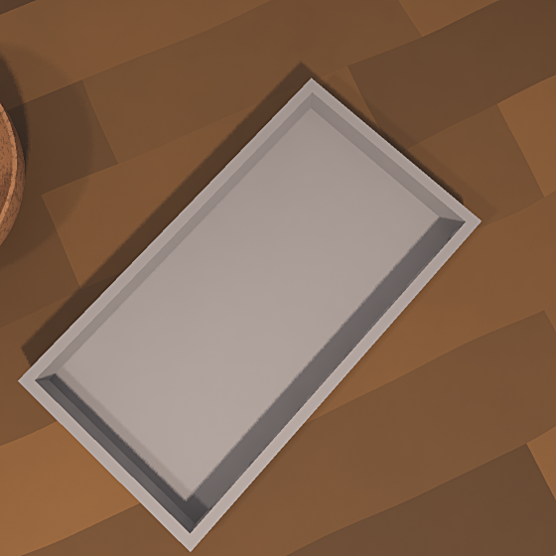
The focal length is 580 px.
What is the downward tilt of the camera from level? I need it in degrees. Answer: 81 deg
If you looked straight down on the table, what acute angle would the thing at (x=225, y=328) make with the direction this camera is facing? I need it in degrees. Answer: 43 deg
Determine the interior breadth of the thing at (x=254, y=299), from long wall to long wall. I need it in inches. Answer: 4 inches
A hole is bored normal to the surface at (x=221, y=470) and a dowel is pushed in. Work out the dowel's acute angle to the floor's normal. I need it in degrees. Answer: 0 deg
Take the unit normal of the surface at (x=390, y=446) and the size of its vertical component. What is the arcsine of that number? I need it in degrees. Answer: 90 deg
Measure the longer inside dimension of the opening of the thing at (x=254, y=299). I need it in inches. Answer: 8 inches
